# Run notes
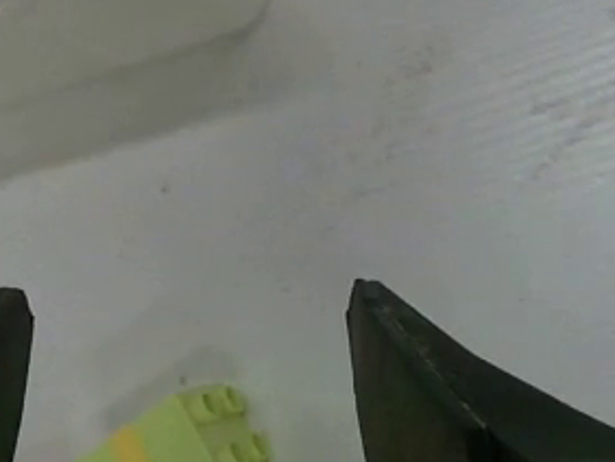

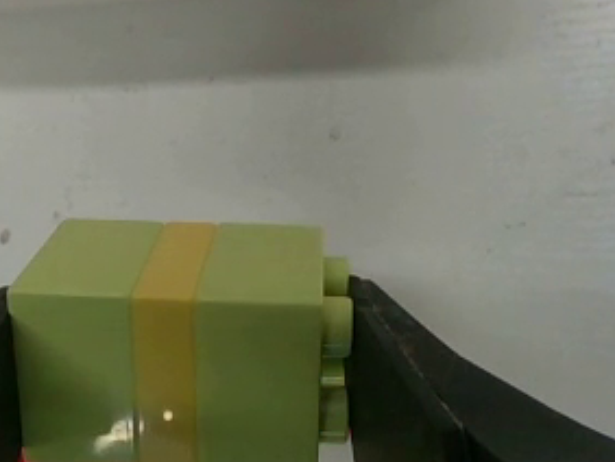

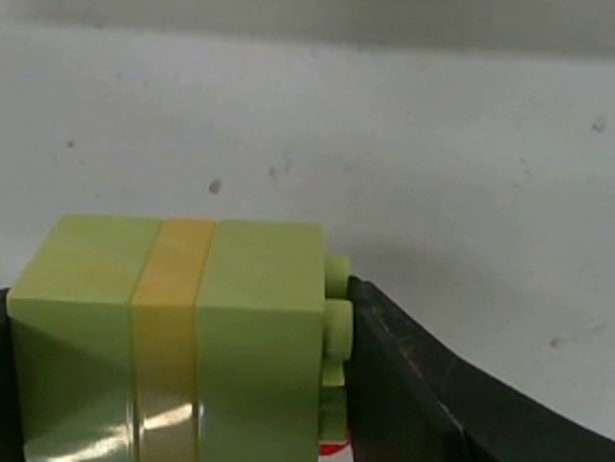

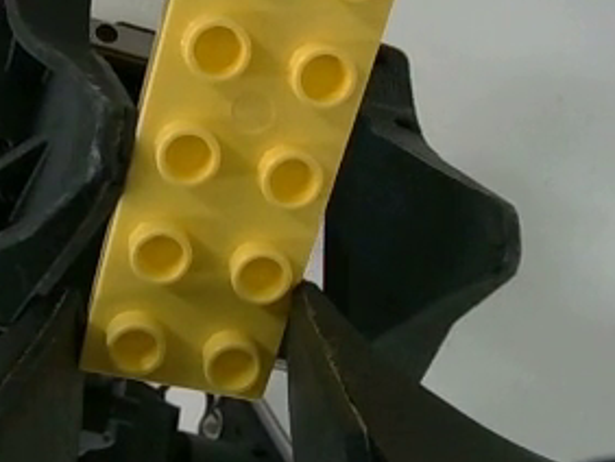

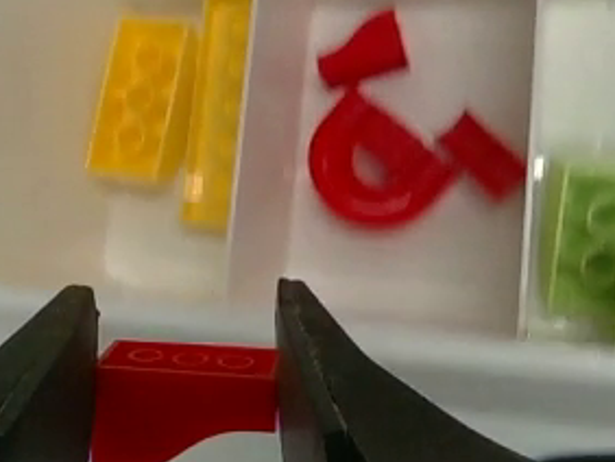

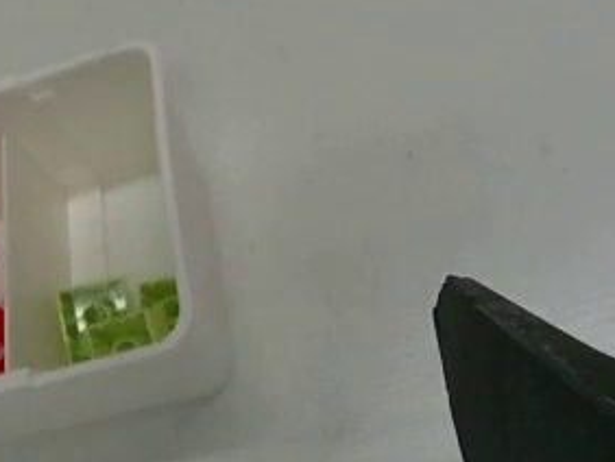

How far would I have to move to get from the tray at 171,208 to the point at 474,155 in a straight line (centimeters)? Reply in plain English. About 15.5 cm apart.
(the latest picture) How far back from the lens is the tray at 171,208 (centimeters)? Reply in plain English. Around 33.8 cm.
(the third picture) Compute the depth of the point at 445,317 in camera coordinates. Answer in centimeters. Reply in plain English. Maybe 27.3 cm.
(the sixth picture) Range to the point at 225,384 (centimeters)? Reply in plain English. 39.5 cm, roughly.
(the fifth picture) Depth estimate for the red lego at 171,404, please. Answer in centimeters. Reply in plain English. 13.8 cm, roughly.
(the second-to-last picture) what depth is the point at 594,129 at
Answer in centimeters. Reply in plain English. Approximately 30.3 cm.
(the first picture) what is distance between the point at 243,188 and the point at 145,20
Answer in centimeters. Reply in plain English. About 6.2 cm.
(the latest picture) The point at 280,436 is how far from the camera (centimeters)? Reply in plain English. Looks like 38.1 cm.
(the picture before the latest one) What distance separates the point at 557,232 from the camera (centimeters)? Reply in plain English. It's about 27.6 cm away.
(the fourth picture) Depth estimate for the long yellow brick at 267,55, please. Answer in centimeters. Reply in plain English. It's about 12.6 cm away.
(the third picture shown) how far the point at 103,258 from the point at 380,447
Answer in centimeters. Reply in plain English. It comes to 5.6 cm.
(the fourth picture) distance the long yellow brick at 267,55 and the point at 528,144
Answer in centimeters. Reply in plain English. Close to 35.0 cm.
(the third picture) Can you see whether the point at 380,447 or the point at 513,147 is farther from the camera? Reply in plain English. The point at 513,147, it's more distant.
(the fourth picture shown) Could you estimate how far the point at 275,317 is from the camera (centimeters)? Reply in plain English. 13.9 cm from the camera.
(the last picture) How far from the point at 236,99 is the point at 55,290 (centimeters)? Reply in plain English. Around 13.9 cm.
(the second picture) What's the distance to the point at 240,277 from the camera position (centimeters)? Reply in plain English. Close to 13.5 cm.
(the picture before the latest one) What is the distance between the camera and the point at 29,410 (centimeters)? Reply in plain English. Close to 9.1 cm.
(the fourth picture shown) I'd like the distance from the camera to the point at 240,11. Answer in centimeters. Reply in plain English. Depth: 12.3 cm.
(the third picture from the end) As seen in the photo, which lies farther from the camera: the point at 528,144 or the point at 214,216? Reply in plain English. The point at 528,144 is further.
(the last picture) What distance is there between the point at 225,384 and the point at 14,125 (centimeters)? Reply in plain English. Straight line: 15.4 cm.
